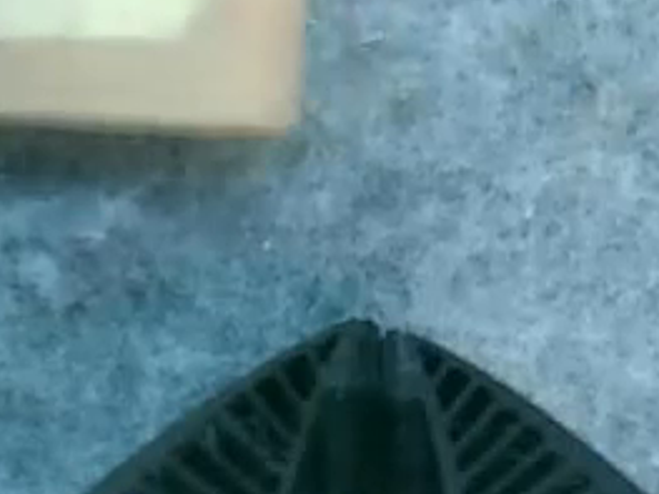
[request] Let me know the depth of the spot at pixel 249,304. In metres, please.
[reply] 0.140 m.
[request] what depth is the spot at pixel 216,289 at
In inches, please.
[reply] 5.5 in.
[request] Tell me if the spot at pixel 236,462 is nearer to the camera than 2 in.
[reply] No.
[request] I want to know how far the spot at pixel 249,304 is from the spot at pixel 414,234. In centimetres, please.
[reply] 2.2 cm.
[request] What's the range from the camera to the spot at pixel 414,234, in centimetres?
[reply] 13.8 cm.
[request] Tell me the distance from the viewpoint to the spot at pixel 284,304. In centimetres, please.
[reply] 14.0 cm.
